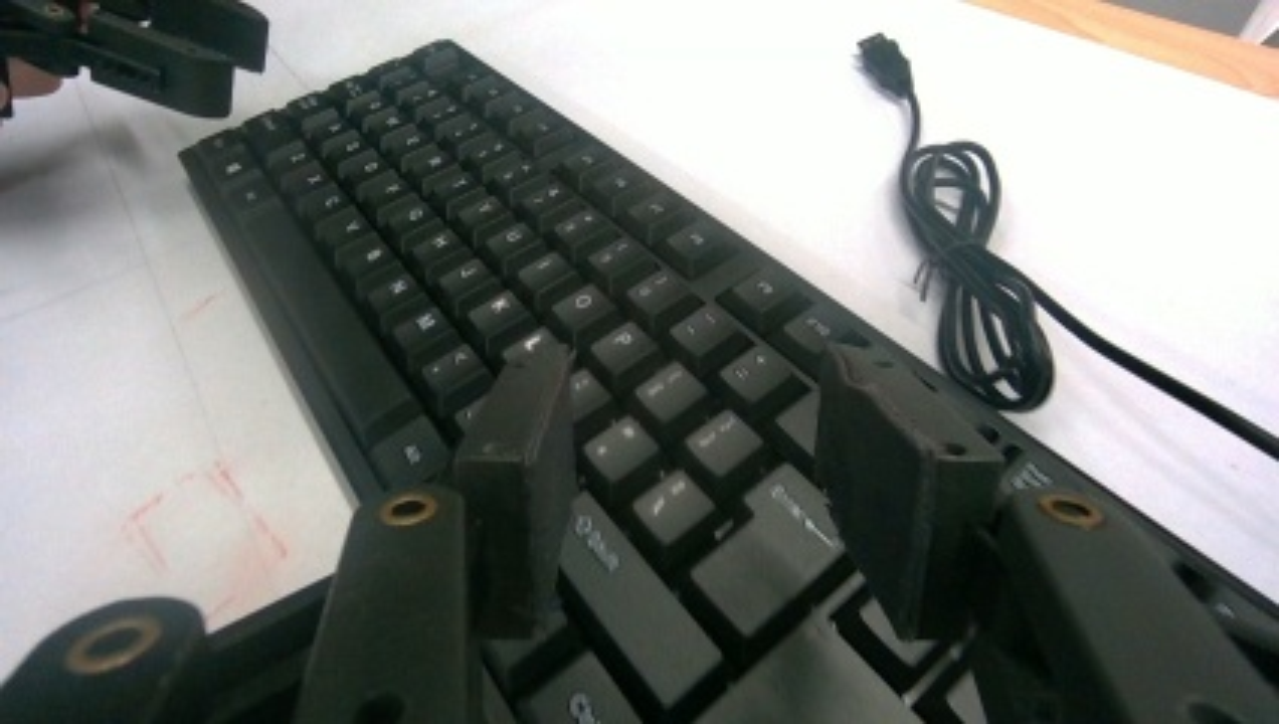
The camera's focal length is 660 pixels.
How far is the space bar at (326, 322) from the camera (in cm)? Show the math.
Physical size ≈ 1.6 cm
Endpoints: (304, 338), (351, 306)
Apparent size = √((351 − 304)² + (338 − 306)²) = 57 px
Depth = focal length × physical size / apparent size = 660 × 1.6 / 57 = 18.5 cm
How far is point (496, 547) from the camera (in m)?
0.073
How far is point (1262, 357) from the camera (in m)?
0.182
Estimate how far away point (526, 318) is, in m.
0.180
